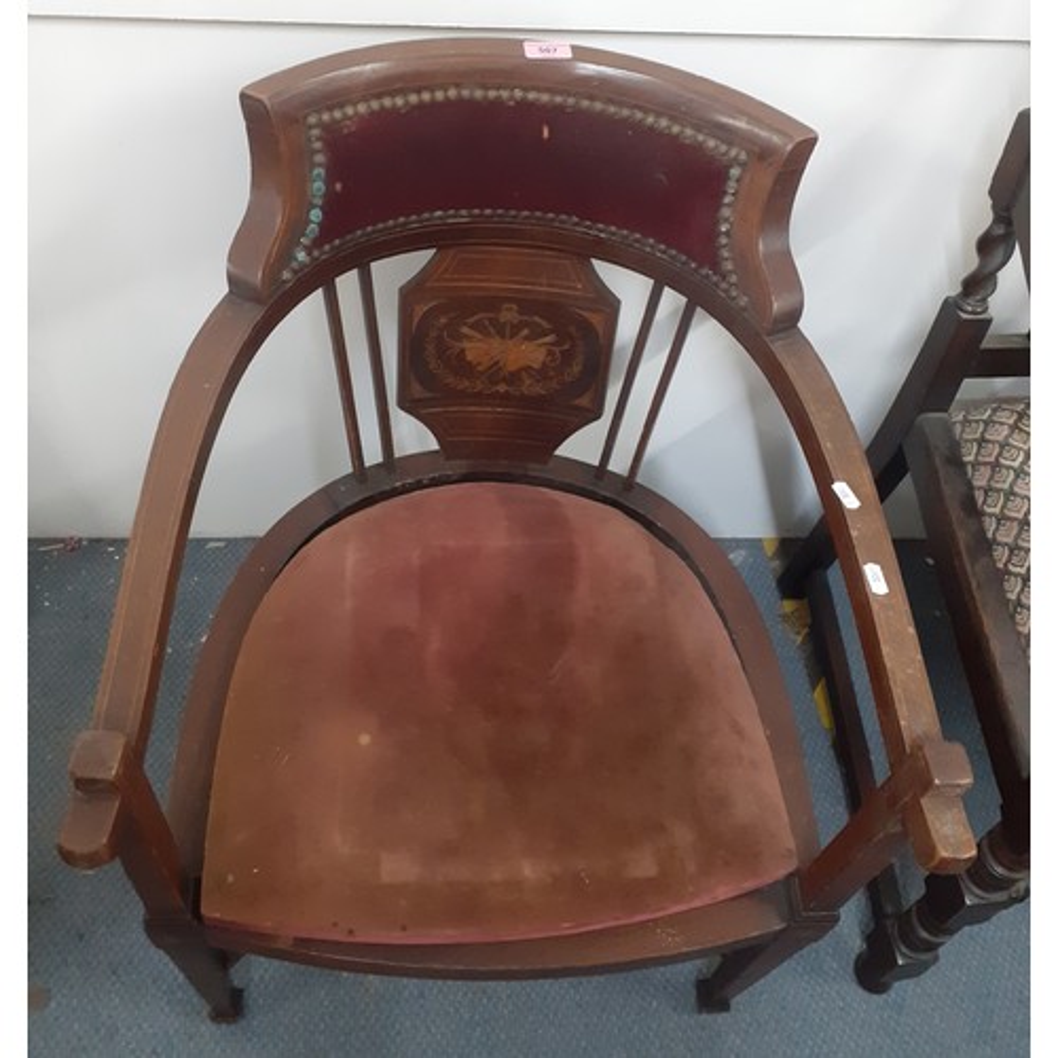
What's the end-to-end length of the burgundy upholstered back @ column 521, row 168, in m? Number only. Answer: 0.39
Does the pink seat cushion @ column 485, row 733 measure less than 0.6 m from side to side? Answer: Yep.
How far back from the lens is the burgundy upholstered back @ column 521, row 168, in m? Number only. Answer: 1.28
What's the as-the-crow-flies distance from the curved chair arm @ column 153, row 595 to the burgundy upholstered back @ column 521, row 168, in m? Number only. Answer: 0.41
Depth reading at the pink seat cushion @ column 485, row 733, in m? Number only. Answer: 1.35
